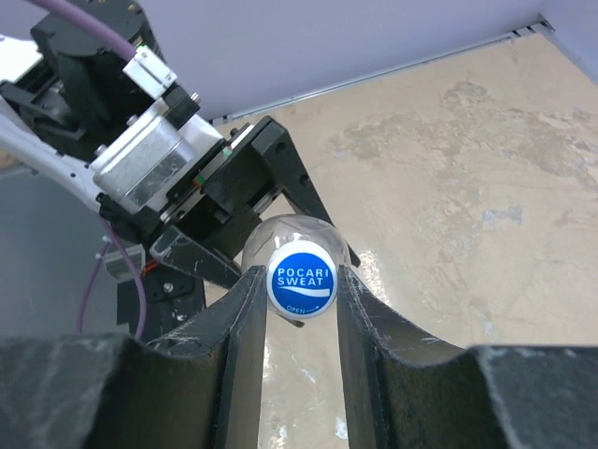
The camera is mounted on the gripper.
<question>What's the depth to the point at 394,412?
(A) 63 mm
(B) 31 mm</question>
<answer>(B)</answer>
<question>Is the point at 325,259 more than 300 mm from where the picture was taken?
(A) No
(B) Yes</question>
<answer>(A)</answer>
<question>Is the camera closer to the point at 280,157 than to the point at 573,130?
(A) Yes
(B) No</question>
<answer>(A)</answer>
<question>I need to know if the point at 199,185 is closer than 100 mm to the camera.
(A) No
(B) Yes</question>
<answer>(A)</answer>
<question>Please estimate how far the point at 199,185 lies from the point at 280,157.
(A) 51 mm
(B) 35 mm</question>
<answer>(A)</answer>
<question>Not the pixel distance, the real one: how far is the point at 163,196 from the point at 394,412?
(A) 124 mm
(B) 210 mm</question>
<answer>(B)</answer>
